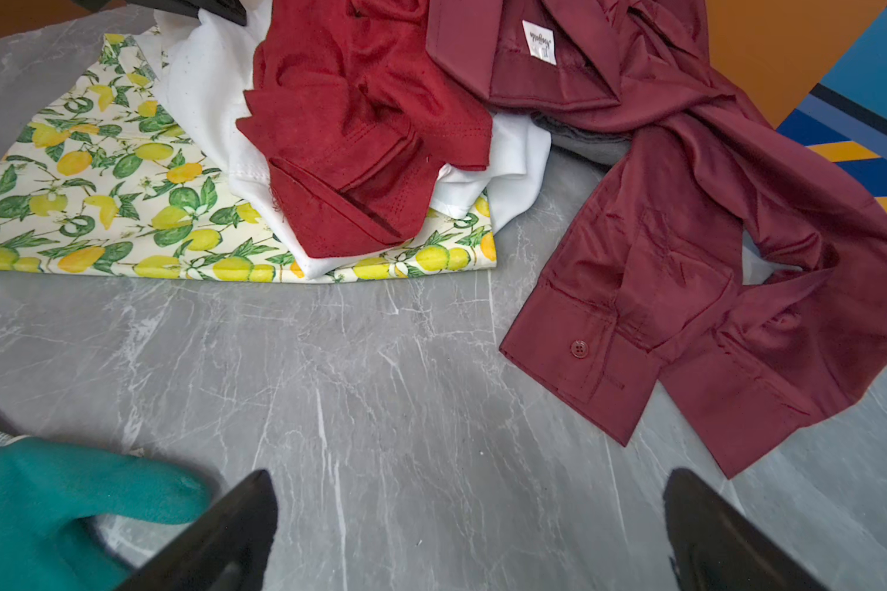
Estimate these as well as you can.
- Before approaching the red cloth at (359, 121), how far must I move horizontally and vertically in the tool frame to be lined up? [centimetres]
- left by 6.8 cm, up by 4.9 cm
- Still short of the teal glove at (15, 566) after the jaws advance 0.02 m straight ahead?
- yes
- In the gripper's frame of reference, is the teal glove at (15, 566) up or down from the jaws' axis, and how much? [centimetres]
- down by 9.3 cm
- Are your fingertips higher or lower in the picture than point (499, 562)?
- higher
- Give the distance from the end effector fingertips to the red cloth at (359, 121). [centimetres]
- about 22.1 cm
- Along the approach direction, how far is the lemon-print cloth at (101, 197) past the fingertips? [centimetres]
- about 20.9 cm
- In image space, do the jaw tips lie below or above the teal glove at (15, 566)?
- above
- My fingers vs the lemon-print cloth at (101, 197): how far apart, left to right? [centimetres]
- left by 25.6 cm
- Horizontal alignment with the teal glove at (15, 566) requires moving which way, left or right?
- left
